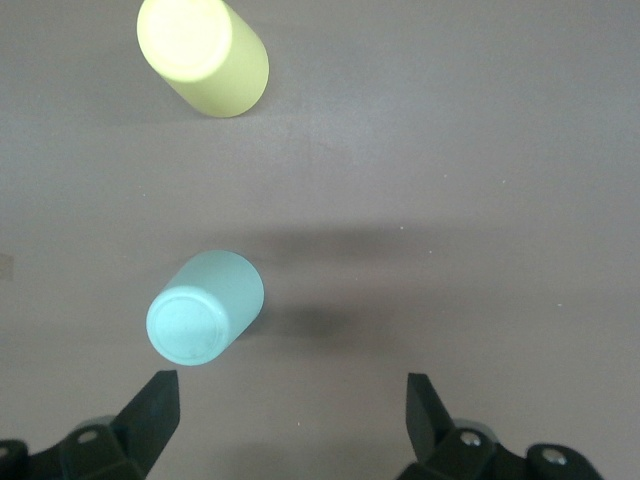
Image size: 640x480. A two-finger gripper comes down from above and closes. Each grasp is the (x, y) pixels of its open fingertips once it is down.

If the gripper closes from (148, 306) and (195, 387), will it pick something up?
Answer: No

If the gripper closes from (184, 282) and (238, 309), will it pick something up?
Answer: No

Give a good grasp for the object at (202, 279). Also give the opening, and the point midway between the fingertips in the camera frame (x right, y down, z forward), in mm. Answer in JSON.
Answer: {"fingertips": [[163, 268], [248, 343]], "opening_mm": 82, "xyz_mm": [-85, 47, 282]}

